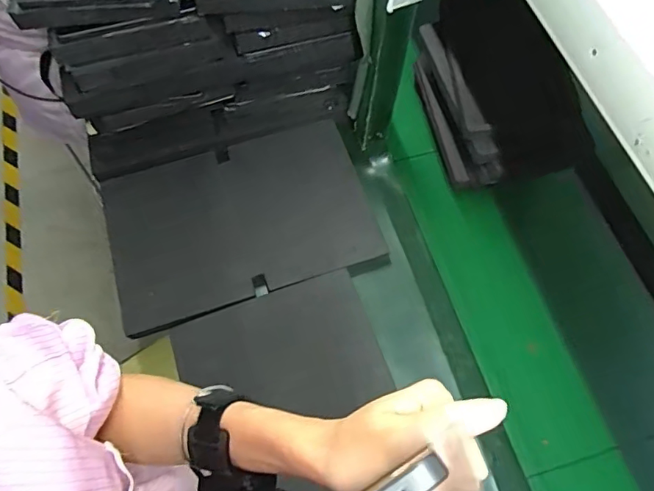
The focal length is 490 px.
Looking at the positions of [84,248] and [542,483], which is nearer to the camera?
[542,483]

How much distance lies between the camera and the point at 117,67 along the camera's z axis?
0.64 m

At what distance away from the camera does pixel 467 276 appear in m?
0.80

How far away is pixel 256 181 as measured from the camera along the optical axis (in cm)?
79.6

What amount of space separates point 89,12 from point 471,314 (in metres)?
0.67

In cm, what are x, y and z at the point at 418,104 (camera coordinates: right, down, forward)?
(15.6, -23.9, 84.1)

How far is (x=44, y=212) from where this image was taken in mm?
1868

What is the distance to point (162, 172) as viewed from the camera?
0.81m

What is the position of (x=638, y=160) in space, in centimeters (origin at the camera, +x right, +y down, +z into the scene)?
(20.6, -5.6, 32.8)

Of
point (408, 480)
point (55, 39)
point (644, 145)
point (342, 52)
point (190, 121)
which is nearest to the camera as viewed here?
point (408, 480)

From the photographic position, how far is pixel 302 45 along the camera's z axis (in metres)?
0.68

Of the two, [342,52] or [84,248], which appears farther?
[84,248]

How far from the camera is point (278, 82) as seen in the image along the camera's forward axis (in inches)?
29.40

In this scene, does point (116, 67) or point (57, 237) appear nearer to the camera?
point (116, 67)

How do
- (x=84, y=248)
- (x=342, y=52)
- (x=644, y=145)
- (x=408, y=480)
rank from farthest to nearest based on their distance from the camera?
(x=84, y=248), (x=342, y=52), (x=644, y=145), (x=408, y=480)

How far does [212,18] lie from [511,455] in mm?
663

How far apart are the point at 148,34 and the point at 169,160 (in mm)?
244

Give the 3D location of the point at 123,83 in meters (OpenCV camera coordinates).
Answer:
(-0.270, -0.214, 0.655)

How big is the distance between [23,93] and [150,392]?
107.2 centimetres

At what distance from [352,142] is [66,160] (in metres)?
1.55

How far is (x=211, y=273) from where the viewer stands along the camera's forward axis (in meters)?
0.75

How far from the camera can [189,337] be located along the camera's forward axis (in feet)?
2.31

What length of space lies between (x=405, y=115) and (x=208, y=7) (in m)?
0.38
